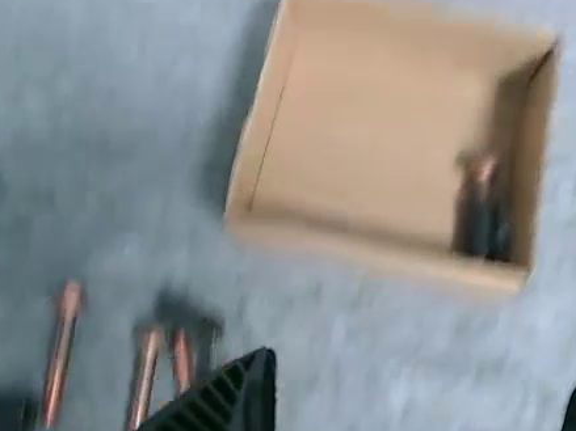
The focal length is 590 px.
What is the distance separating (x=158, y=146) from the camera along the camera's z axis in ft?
1.201

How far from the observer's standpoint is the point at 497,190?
1.108 ft

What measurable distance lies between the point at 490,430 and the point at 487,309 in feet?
0.214

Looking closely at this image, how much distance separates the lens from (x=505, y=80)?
0.370 metres

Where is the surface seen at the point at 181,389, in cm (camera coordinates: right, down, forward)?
(-5.7, 9.4, 31.7)

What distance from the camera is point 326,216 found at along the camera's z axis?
345mm

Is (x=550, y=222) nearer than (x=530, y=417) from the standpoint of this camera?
No

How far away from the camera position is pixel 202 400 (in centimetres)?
10.6

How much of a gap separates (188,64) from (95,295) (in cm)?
15.4

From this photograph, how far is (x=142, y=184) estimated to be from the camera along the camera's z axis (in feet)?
1.175

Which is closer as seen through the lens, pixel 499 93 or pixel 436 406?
pixel 436 406

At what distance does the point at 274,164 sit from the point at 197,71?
0.263 ft

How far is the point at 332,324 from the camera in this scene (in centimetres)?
32.6

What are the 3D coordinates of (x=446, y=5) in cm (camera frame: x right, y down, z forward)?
(10.4, -13.7, 39.2)

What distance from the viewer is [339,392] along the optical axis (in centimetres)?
31.5

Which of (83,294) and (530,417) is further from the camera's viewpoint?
(83,294)

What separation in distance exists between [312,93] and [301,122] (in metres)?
0.021

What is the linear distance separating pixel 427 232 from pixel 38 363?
0.748ft

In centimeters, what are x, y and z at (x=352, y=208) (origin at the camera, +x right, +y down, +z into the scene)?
(3.8, -0.4, 34.7)

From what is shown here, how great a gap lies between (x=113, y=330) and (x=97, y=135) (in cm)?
12.0

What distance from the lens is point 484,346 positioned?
1.047ft
